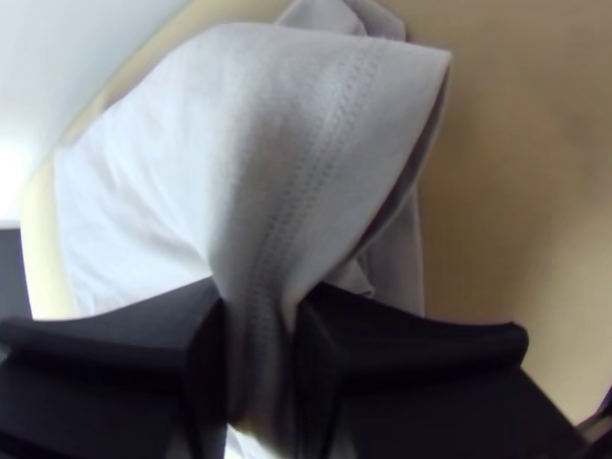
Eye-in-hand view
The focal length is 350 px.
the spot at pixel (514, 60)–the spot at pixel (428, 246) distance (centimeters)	6.8
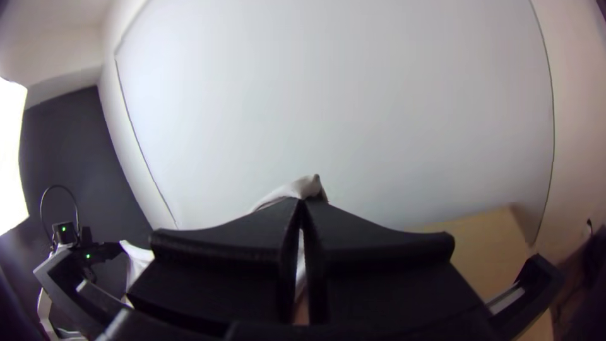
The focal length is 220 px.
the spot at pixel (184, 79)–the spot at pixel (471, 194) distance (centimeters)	105.8
